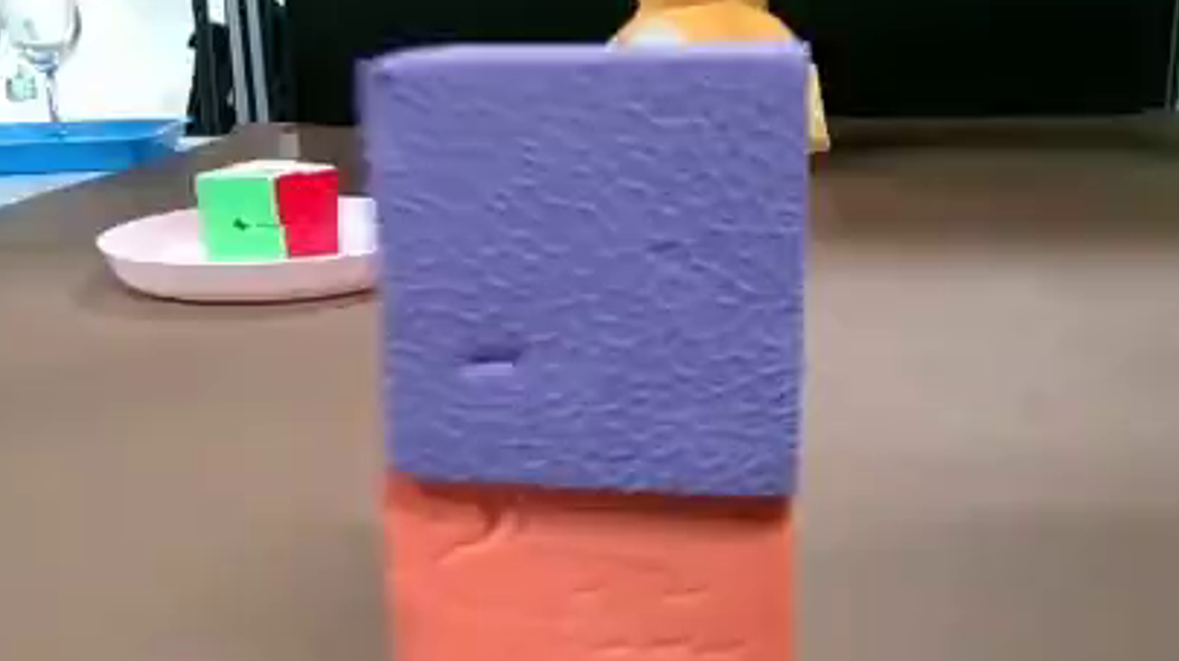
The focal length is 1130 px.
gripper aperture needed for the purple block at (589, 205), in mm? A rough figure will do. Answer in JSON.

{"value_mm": 59}

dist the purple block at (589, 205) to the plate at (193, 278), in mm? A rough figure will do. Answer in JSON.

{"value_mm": 412}

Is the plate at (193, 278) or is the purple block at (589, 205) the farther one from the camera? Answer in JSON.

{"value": "plate"}

